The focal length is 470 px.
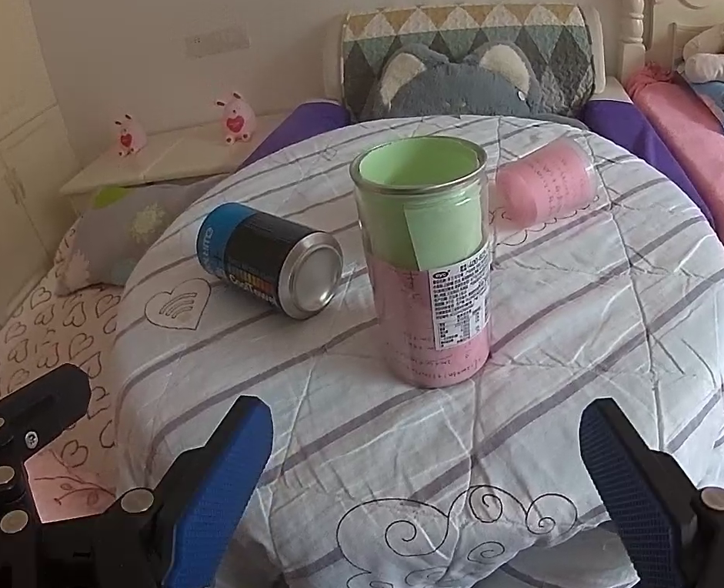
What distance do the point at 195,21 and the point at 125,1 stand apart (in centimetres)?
34.0

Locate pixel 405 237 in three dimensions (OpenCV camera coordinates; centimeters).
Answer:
(2.0, -2.6, 21.9)

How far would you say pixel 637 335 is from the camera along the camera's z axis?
0.268 meters

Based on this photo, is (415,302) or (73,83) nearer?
(415,302)

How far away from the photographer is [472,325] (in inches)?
9.93

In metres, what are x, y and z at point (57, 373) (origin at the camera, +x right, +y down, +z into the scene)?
(-0.098, 0.025, 0.127)

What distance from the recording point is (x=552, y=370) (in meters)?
0.263

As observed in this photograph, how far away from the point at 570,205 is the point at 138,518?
14.99 inches

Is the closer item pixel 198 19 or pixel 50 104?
pixel 198 19

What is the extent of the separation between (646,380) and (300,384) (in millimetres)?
213

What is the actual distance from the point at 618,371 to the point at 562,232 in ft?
0.510

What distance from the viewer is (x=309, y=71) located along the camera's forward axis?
1402mm

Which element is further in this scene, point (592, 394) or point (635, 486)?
point (592, 394)

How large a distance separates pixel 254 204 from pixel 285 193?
0.036 metres

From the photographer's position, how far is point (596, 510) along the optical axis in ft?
0.685

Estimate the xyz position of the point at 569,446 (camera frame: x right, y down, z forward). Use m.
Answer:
(0.107, 0.082, 0.225)

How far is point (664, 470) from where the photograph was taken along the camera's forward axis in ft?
0.244

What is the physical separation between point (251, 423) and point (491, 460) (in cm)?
16.3

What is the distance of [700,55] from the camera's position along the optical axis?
33.49 inches

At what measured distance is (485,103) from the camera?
0.987 meters

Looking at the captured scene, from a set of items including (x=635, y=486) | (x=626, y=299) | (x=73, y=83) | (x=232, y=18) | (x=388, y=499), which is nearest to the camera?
(x=635, y=486)

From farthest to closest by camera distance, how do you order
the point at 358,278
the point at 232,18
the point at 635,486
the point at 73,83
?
the point at 73,83 → the point at 232,18 → the point at 358,278 → the point at 635,486

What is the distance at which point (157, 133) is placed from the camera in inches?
66.78
